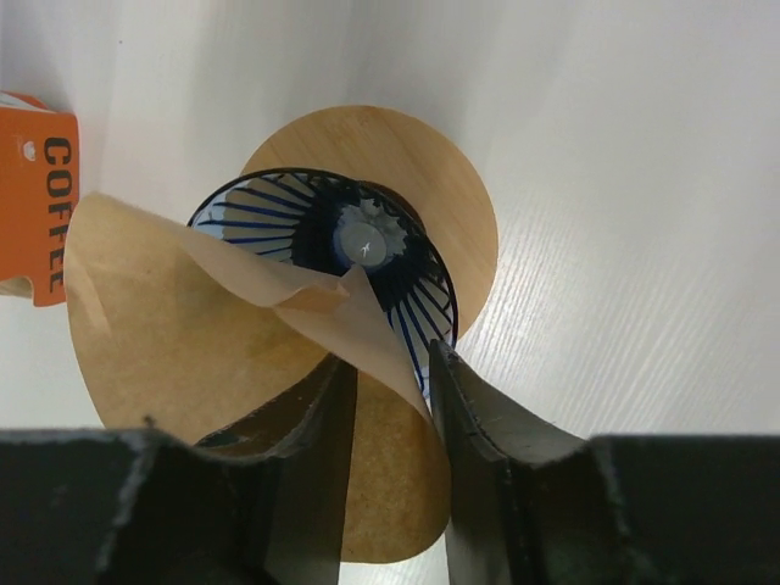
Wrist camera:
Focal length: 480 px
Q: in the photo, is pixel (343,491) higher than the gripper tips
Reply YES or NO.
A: NO
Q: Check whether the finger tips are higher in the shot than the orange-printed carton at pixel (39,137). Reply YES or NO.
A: NO
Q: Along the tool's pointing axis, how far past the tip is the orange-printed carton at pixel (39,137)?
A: 16.7 centimeters
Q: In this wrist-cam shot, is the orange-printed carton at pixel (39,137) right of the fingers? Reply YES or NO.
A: NO
